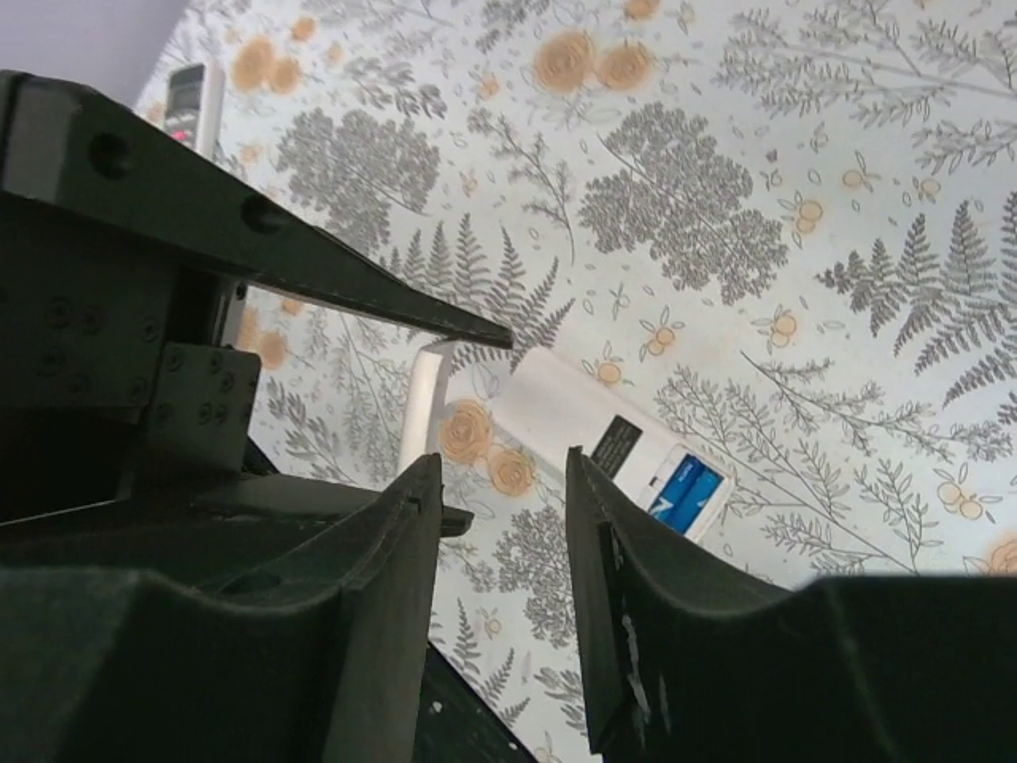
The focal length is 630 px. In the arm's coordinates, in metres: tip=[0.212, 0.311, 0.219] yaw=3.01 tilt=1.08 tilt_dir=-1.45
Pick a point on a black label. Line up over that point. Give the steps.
Black label: pixel (623, 433)
Going straight down, the gripper lands at: (666, 476)
Offset right in the picture ≈ -0.021 m
Offset up in the picture ≈ 0.022 m
Picture right, in the arm's axes = (cos(yaw), sin(yaw)) = (cos(3.01), sin(3.01)) = (-0.991, 0.131)
Picture up, in the arm's axes = (-sin(yaw), cos(yaw)) = (-0.131, -0.991)
Move = offset right × picture right + offset up × picture up = -0.021 × (-0.991, 0.131) + 0.022 × (-0.131, -0.991) = (0.018, -0.025) m
New position = tip + move = (0.212, 0.311) + (0.018, -0.025) = (0.230, 0.286) m
Length of the move = √(0.018² + (-0.025)²) = 0.031 m
Lined up before the move (within 0.02 m)? 0.031 ≥ 0.02, so no
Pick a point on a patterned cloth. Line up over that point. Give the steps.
Patterned cloth: pixel (747, 207)
Going straight down, the gripper lands at: (666, 476)
Offset right in the picture ≈ 0.046 m
Offset up in the picture ≈ 0.140 m
Picture right, in the arm's axes = (cos(yaw), sin(yaw)) = (cos(3.01), sin(3.01)) = (-0.991, 0.131)
Picture up, in the arm's axes = (-sin(yaw), cos(yaw)) = (-0.131, -0.991)
Move = offset right × picture right + offset up × picture up = 0.046 × (-0.991, 0.131) + 0.140 × (-0.131, -0.991) = (-0.064, -0.133) m
New position = tip + move = (0.212, 0.311) + (-0.064, -0.133) = (0.148, 0.178) m
Length of the move = √((-0.064)² + (-0.133)²) = 0.148 m
Lined up before the move (within 0.02 m)? 0.148 ≥ 0.02, so no
